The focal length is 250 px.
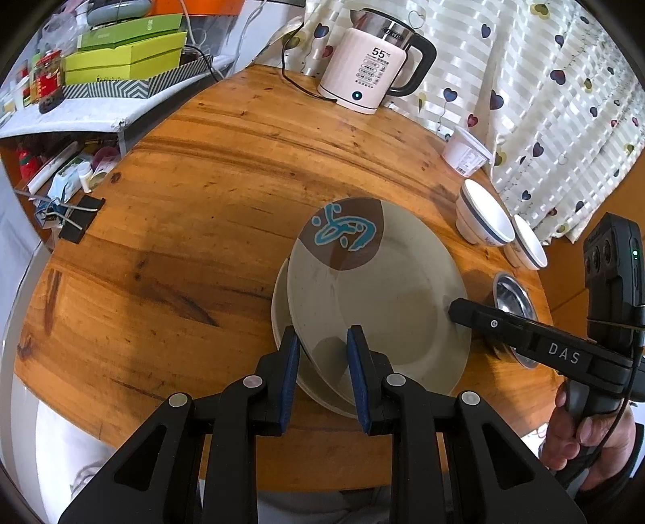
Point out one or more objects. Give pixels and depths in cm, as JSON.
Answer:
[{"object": "bench", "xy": [181, 225], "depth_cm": 17.6}]

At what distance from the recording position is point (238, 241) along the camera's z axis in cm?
18.8

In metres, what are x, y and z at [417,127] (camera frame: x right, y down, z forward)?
(0.265, -0.392, 0.563)

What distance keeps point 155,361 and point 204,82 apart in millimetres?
580

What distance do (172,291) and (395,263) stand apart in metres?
0.158

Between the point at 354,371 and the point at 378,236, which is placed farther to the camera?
the point at 378,236

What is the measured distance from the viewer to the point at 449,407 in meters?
0.066

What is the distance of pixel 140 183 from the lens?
0.179 metres

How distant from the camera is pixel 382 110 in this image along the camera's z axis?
0.530 metres

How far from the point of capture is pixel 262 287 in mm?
176

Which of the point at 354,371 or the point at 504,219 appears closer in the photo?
the point at 354,371

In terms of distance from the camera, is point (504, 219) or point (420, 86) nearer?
point (504, 219)

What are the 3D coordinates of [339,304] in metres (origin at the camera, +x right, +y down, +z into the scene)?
(0.011, 0.019, 0.138)

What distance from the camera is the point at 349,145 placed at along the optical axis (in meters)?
0.336

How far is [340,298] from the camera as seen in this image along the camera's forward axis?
14.0cm

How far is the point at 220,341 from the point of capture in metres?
0.146

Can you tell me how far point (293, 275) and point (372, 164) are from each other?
270mm

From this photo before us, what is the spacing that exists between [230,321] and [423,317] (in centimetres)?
13.4
